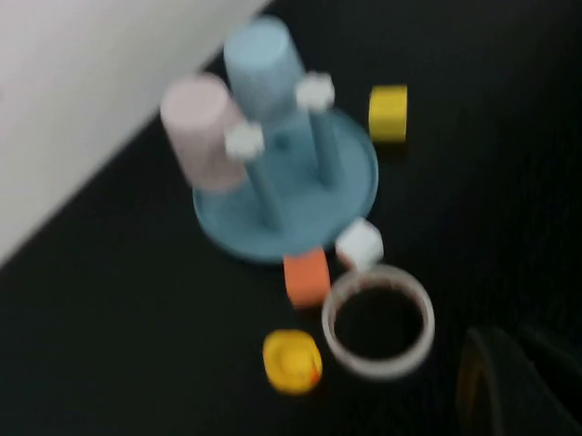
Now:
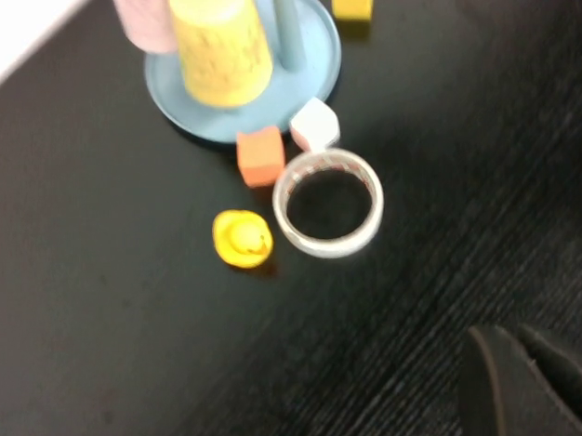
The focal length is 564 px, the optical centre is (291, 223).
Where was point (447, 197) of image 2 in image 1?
[499, 313]
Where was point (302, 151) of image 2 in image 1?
[347, 269]
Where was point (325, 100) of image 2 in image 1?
[367, 217]
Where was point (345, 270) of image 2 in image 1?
[399, 393]
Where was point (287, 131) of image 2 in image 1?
[331, 249]
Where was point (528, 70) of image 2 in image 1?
[568, 180]
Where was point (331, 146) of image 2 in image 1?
[376, 264]
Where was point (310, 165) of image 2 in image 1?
[356, 284]
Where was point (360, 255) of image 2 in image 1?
[414, 375]
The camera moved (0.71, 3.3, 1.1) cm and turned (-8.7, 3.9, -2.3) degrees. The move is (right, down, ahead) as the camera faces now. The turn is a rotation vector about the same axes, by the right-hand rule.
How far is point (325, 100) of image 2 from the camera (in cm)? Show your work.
In image 1: (367, 217)
Lens distortion: small
Corrected for the turn = (367, 217) rotated by (8.7, -3.9, 2.3) degrees = (331, 133)
Disparity in y = 133 - 100 = 33 px
Pixels from centre = 133 - 223 = -90 px
Depth = (focal length × move down - pixels from centre × move ahead) / disparity = (564 × 3.3 - (-90) × 1.1) / 33 = (1861.2 - (-99)) / 33 = 1960.2 / 33 = 59.4 cm
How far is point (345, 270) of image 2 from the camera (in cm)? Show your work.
In image 1: (399, 393)
Lens distortion: small
Corrected for the turn = (399, 393) rotated by (8.7, -3.9, 2.3) degrees = (352, 305)
Disparity in y = 305 - 270 = 35 px
Pixels from centre = 305 - 223 = 82 px
Depth = (focal length × move down - pixels from centre × move ahead) / disparity = (564 × 3.3 - 82 × 1.1) / 35 = (1861.2 - 90.2) / 35 = 1771 / 35 = 50.6 cm
